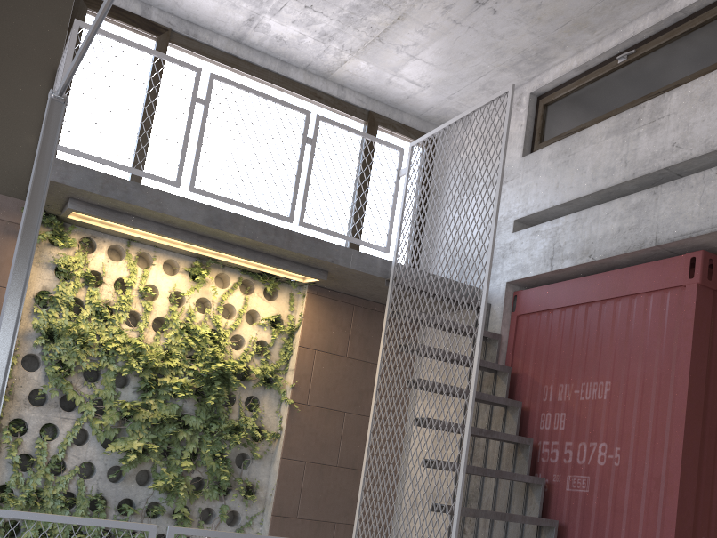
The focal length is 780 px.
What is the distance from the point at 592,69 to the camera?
6597 millimetres

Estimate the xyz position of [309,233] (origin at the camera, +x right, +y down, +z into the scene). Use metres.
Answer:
(-0.46, -0.32, 7.44)

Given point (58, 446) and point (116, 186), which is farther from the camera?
point (58, 446)

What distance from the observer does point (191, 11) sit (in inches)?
278

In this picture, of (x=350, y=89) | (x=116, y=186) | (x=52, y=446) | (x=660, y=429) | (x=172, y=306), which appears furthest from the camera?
(x=350, y=89)

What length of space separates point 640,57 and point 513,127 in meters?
1.37

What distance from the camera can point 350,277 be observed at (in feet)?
21.9

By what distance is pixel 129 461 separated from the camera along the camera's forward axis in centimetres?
618

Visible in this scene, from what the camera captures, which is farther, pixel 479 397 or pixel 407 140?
pixel 407 140

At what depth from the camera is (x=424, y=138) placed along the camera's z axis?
653 cm

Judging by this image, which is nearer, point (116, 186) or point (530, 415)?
point (116, 186)

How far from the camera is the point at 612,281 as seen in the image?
5715 mm

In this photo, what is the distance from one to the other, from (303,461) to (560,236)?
291cm

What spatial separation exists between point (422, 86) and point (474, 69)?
23.7 inches

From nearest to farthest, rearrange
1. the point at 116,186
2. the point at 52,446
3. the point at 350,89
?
1. the point at 116,186
2. the point at 52,446
3. the point at 350,89

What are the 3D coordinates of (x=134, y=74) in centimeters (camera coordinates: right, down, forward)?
(-188, -161, 692)

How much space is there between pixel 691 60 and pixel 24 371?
5413mm

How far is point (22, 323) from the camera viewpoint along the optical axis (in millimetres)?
6104

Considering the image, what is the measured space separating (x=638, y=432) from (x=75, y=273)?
440 cm

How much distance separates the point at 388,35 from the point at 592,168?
6.88 feet

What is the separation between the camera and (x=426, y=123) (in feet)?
27.1

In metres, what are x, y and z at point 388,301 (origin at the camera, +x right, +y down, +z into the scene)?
(0.24, 0.27, 6.35)

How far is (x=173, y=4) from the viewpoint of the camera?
7009 mm
